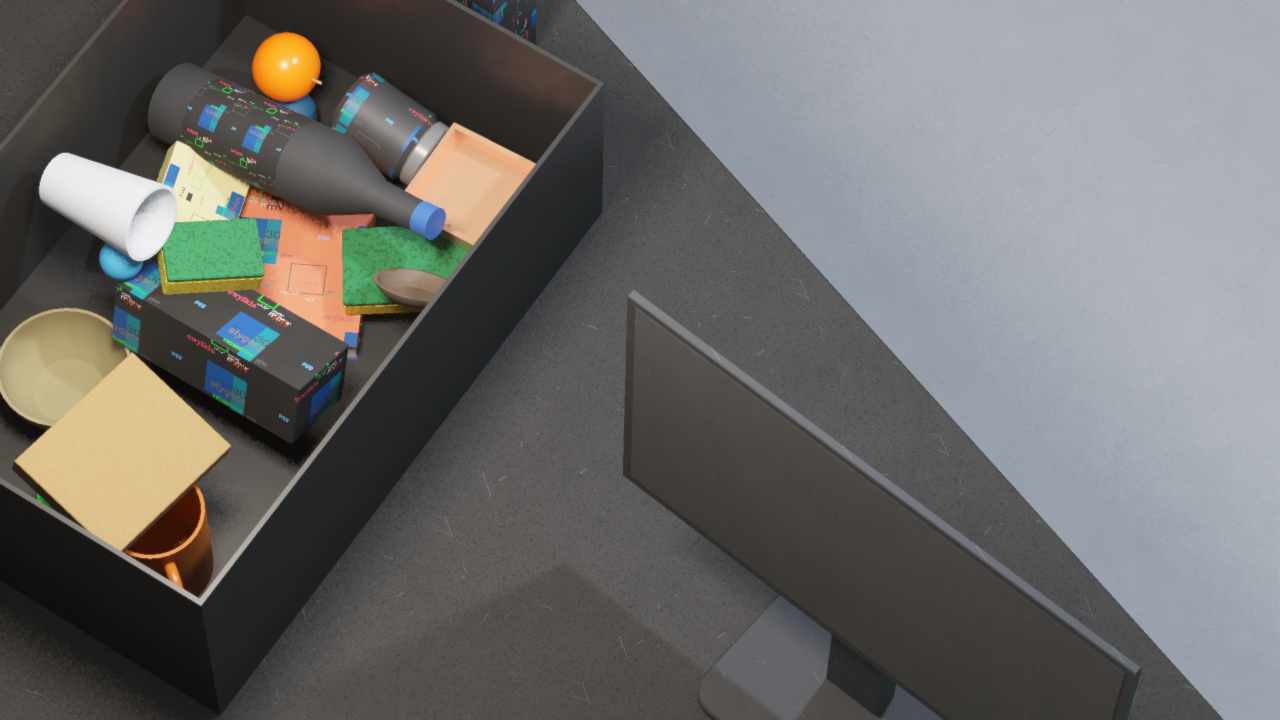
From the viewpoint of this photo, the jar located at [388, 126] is 379 cm away.
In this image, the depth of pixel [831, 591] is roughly 345 cm.
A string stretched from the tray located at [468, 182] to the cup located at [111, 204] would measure 35 cm.
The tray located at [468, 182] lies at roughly 378 cm from the camera.
